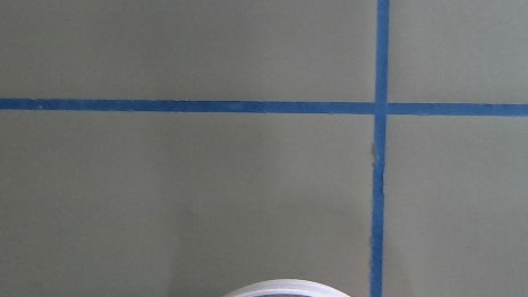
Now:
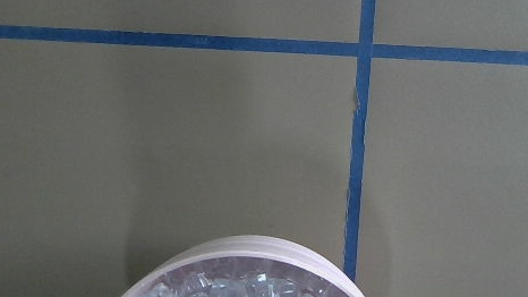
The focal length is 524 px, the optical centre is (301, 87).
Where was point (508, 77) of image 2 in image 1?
[509, 128]
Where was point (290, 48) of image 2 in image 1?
[313, 108]
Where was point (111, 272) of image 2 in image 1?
out of view
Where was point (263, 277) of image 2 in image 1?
out of view
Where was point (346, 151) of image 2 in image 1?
[367, 200]
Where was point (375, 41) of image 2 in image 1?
[389, 100]
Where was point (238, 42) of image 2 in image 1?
[267, 105]
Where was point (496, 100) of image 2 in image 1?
[501, 149]
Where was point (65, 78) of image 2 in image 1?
[115, 143]
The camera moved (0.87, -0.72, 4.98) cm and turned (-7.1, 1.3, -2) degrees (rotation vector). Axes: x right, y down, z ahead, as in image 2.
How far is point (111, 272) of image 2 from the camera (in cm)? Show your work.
In image 1: out of view, so can't triangulate
Estimated depth ~ 41.6 cm
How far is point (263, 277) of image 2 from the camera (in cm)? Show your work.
In image 1: out of view, so can't triangulate
Estimated depth ~ 34.7 cm
